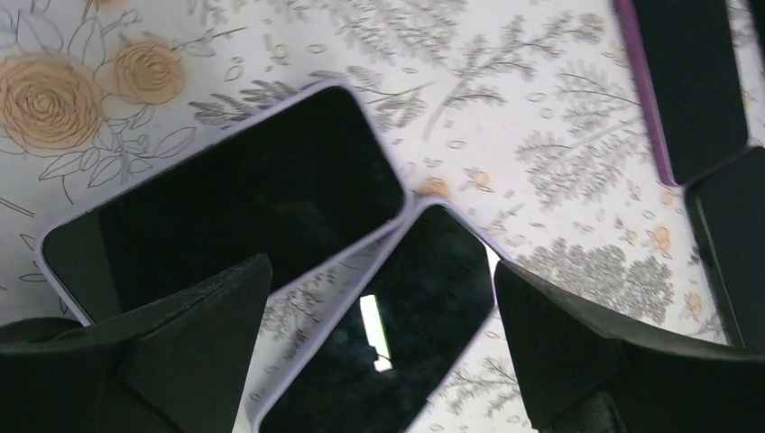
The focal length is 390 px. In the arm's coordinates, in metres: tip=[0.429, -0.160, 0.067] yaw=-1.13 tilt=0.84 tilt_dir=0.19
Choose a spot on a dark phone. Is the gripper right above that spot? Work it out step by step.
Dark phone: at (288, 191)
Where the gripper would land: (357, 254)
Gap right in the picture ~ -0.032 m
Gap up in the picture ~ 0.029 m
Picture right, in the arm's axes = (cos(yaw), sin(yaw)) = (cos(-1.13), sin(-1.13)) = (0.427, -0.904)
Picture up, in the arm's axes = (-sin(yaw), cos(yaw)) = (0.904, 0.427)
Move = gap right * picture right + gap up * picture up = -0.032 * (0.427, -0.904) + 0.029 * (0.904, 0.427) = (0.013, 0.041) m
Goal = tip + move = (0.429, -0.160) + (0.013, 0.041) = (0.442, -0.119) m
Length of the move = sqrt(0.013**2 + 0.041**2) = 0.043 m
Lined up (within 0.02 m)? 0.043 >= 0.02, so no
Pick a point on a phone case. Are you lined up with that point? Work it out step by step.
Phone case: at (102, 196)
Where the gripper would land: (357, 254)
Gap right in the picture ~ -0.109 m
Gap up in the picture ~ 0.027 m
Picture right, in the arm's axes = (cos(yaw), sin(yaw)) = (cos(-1.13), sin(-1.13)) = (0.427, -0.904)
Picture up, in the arm's axes = (-sin(yaw), cos(yaw)) = (0.904, 0.427)
Move = gap right * picture right + gap up * picture up = -0.109 * (0.427, -0.904) + 0.027 * (0.904, 0.427) = (-0.022, 0.110) m
Goal = tip + move = (0.429, -0.160) + (-0.022, 0.110) = (0.407, -0.050) m
Length of the move = sqrt((-0.022)**2 + 0.110**2) = 0.112 m
Lined up (within 0.02 m)? 0.112 >= 0.02, so no
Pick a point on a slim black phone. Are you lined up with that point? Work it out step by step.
Slim black phone: at (726, 198)
Where the gripper would land: (357, 254)
Gap right in the picture ~ 0.251 m
Gap up in the picture ~ 0.026 m
Picture right, in the arm's axes = (cos(yaw), sin(yaw)) = (cos(-1.13), sin(-1.13)) = (0.427, -0.904)
Picture up, in the arm's axes = (-sin(yaw), cos(yaw)) = (0.904, 0.427)
Move = gap right * picture right + gap up * picture up = 0.251 * (0.427, -0.904) + 0.026 * (0.904, 0.427) = (0.131, -0.216) m
Goal = tip + move = (0.429, -0.160) + (0.131, -0.216) = (0.560, -0.376) m
Length of the move = sqrt(0.131**2 + (-0.216)**2) = 0.253 m
Lined up (within 0.02 m)? 0.253 >= 0.02, so no
